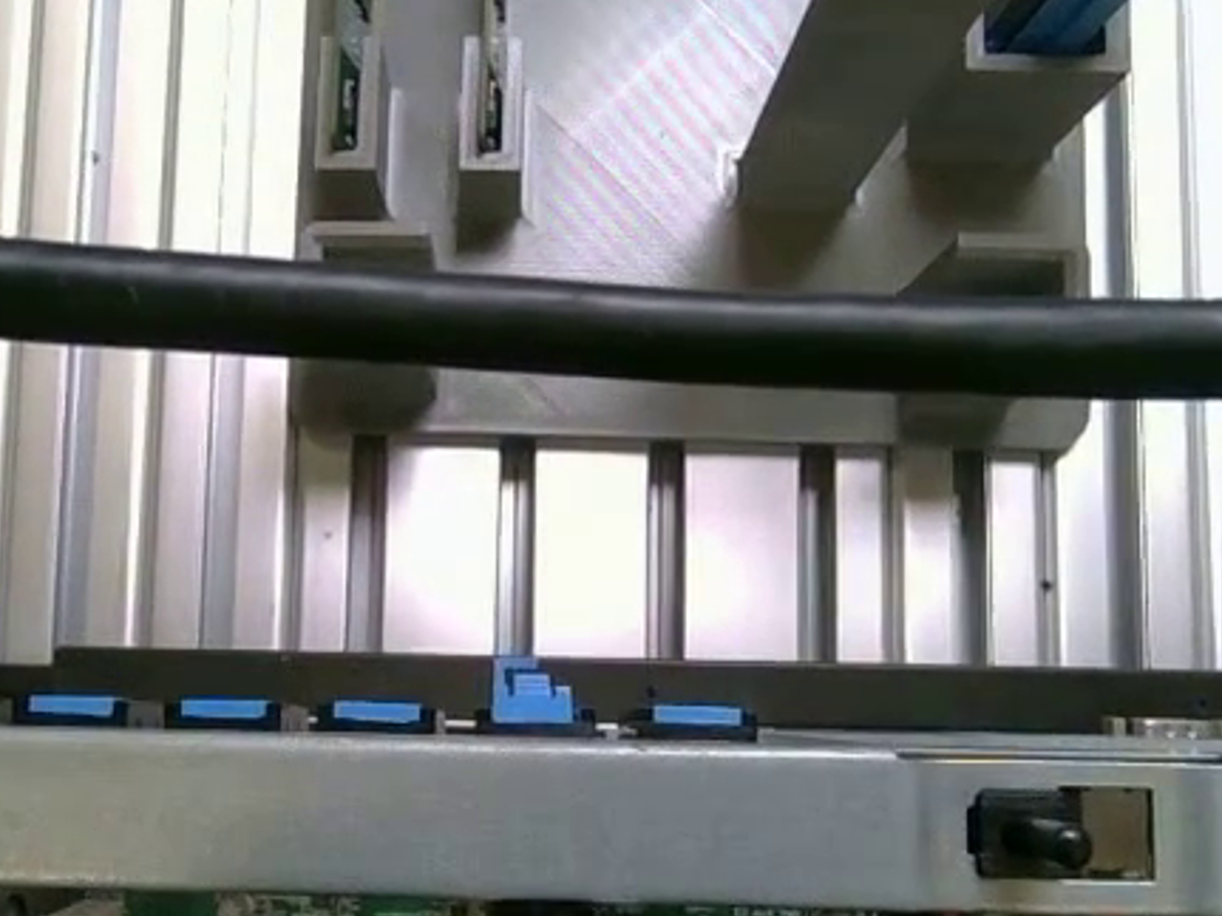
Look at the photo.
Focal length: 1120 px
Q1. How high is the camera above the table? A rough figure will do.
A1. 0.29 m

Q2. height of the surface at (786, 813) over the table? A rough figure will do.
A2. 0.17 m

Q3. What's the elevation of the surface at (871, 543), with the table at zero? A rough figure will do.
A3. 0.00 m

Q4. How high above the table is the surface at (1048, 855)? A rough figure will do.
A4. 0.17 m

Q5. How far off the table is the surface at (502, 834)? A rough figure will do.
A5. 0.17 m

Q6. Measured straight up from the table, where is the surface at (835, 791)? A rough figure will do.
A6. 0.17 m

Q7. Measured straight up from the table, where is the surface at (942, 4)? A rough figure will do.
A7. 0.10 m

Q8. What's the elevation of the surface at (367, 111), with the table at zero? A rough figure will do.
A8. 0.03 m

